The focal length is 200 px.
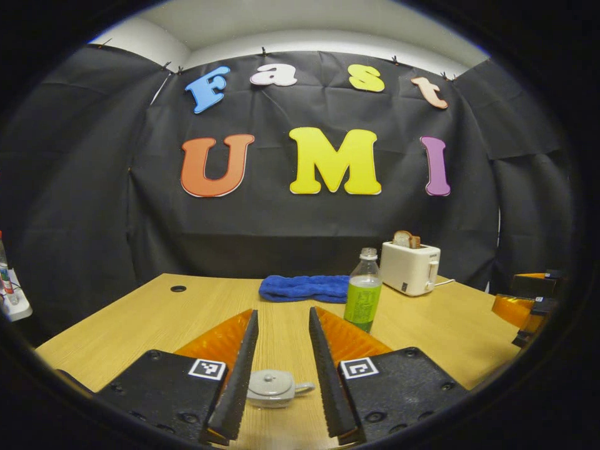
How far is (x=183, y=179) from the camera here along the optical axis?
661mm

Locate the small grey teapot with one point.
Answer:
[272, 386]

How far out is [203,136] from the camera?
0.696 m

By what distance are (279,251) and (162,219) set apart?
0.468 meters

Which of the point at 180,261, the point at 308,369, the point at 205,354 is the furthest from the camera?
the point at 180,261

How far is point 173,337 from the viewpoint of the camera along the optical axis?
26.4 cm

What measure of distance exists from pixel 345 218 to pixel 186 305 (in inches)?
22.59

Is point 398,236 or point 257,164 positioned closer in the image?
point 398,236

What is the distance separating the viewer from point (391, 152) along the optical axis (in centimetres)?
67.3

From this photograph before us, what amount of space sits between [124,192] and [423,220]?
47.73 inches

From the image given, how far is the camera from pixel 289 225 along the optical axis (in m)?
0.667

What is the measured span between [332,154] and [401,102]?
1.717 feet

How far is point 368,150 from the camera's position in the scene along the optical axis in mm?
677

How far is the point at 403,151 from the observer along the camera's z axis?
2.196ft

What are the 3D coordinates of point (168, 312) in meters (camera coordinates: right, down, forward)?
(-0.308, 0.236, 0.356)

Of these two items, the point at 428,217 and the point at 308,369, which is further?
the point at 428,217

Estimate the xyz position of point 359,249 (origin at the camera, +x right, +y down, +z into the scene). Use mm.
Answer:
(206, 93, 669)

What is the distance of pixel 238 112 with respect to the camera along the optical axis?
0.710 metres
